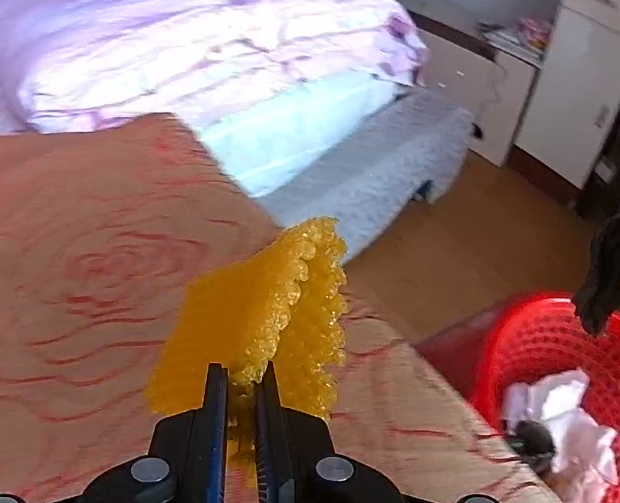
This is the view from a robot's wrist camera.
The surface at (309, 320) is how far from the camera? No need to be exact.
13 centimetres.

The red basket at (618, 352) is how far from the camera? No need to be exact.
34 centimetres.

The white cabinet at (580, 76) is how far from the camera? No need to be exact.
120 centimetres.

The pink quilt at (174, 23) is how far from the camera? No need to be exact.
63 centimetres.

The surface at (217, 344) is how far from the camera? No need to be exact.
12 centimetres.

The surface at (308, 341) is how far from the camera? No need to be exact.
13 centimetres.

